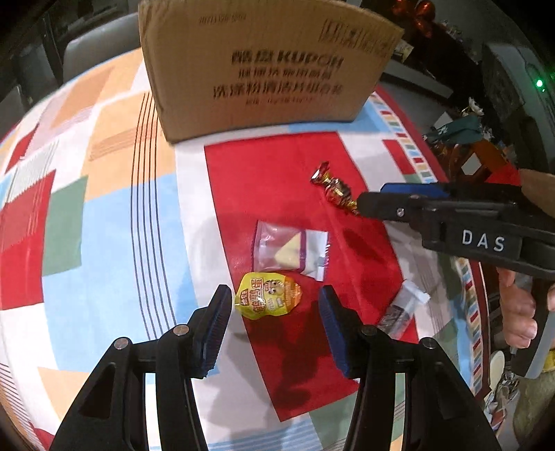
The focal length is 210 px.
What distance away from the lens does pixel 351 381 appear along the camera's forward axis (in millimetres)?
147

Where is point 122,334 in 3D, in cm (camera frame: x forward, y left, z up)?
(12.9, 12.7, -8.1)

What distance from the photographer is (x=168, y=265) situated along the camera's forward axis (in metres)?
0.156

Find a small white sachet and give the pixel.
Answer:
(319, 256)

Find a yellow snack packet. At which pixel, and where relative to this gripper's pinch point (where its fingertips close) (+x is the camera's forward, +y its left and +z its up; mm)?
[267,299], offset (13, 5, -9)

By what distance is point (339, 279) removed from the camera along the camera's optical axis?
6.94 inches

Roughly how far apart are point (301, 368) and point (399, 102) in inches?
99.28

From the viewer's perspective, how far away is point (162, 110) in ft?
0.476

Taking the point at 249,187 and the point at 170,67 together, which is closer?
the point at 170,67

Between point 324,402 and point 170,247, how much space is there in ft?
0.612

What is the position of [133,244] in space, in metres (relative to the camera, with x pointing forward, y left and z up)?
(0.155, 0.123, -0.008)

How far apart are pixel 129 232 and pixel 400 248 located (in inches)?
10.44

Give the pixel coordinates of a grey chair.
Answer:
(96, 49)

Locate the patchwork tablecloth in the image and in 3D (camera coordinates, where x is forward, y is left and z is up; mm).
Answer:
[103,243], at (150, 158, -6)

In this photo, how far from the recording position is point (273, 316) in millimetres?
158

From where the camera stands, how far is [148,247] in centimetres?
15.8

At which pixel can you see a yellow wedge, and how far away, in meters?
[281,249], 0.167 meters

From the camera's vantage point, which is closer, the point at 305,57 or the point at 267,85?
the point at 305,57

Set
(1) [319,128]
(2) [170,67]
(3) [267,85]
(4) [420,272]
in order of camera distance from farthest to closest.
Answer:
(1) [319,128] > (4) [420,272] > (3) [267,85] > (2) [170,67]

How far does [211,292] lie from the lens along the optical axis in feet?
0.511

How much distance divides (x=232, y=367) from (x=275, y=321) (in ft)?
0.168

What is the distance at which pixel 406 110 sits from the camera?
1631mm
